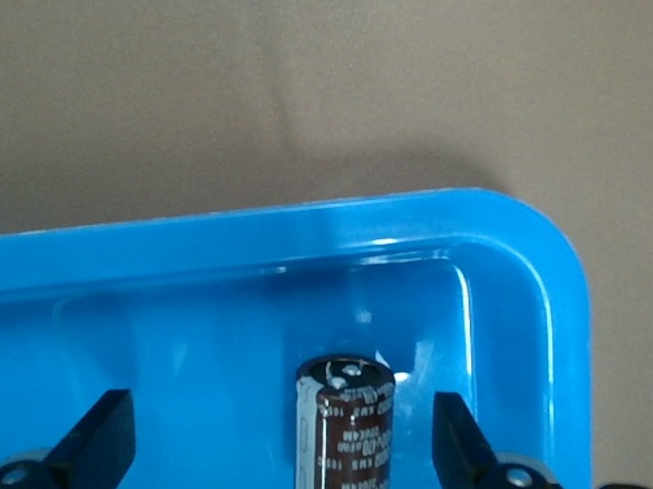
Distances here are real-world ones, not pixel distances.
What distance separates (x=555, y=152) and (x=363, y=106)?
2.52 inches

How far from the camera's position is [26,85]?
0.487 feet

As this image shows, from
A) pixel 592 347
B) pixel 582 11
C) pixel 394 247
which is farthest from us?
pixel 592 347

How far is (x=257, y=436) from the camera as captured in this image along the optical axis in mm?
172

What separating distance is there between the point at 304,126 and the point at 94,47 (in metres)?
0.067

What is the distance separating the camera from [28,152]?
0.500ft

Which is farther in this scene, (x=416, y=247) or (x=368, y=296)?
(x=368, y=296)

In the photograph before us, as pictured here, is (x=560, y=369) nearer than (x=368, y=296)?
Yes

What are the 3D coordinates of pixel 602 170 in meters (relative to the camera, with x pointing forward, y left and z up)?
(0.165, -0.090, 0.024)

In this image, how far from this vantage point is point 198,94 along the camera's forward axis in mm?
153

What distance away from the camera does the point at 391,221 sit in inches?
5.12

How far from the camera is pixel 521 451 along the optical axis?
0.520 ft

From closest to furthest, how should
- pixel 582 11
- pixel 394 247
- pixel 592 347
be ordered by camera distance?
1. pixel 394 247
2. pixel 582 11
3. pixel 592 347

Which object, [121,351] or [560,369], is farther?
[121,351]

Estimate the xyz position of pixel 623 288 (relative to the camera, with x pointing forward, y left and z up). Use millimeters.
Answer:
(173, -101, -15)

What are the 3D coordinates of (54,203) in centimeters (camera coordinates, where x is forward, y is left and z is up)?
(15.6, 8.5, 1.3)

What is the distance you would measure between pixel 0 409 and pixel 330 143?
0.452 feet

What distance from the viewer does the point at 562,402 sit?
0.144 meters

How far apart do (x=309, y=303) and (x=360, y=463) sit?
49 mm

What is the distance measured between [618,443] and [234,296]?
0.480 ft

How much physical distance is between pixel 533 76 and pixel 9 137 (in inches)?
6.43

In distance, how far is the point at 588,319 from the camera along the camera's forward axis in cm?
13.9

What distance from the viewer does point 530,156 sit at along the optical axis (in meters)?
0.163
